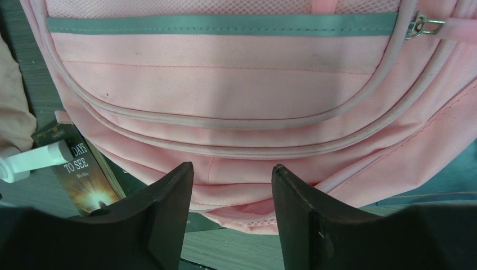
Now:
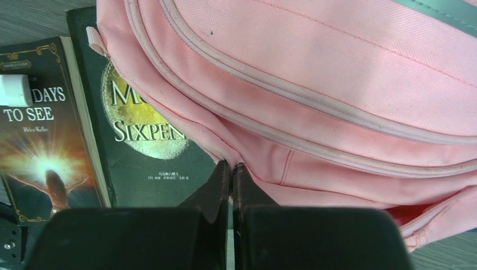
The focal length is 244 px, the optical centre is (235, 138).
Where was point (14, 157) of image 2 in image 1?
[80, 196]
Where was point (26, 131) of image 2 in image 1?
[79, 177]
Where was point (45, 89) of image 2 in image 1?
[76, 146]
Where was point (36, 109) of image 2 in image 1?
[78, 161]
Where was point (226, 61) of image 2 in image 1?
[118, 111]
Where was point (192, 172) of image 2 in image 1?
hidden
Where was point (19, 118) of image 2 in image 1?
[73, 169]
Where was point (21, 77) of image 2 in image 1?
[58, 143]
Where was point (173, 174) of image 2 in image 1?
hidden
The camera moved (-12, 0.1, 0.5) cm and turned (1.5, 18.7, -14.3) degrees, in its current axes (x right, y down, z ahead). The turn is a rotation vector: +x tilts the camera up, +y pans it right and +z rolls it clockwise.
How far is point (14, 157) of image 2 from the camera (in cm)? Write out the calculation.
Match in image 1: (80, 196)
Lens distortion: small
With the camera's turn undone = (80, 196) rotated by (-1.5, -18.7, 14.3) degrees = (-85, 158)
Parallax in x = -85 - 14 = -99 px
Pixels from centre = -85 - 235 = -320 px
Depth = (focal length × move right - pixels from centre × move ahead) / parallax = (244 × (-12) - (-320) × 0.5) / (-99) = (-2928 - (-160)) / (-99) = -2768 / (-99) = 28.0 cm
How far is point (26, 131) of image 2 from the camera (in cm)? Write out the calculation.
Match in image 1: (79, 177)
Lens distortion: small
With the camera's turn undone = (79, 177) rotated by (-1.5, -18.7, 14.3) degrees = (-78, 132)
Parallax in x = -78 - 26 = -104 px
Pixels from centre = -78 - 235 = -313 px
Depth = (focal length × move right - pixels from centre × move ahead) / parallax = (244 × (-12) - (-313) × 0.5) / (-104) = (-2928 - (-156.5)) / (-104) = -2771.5 / (-104) = 26.6 cm
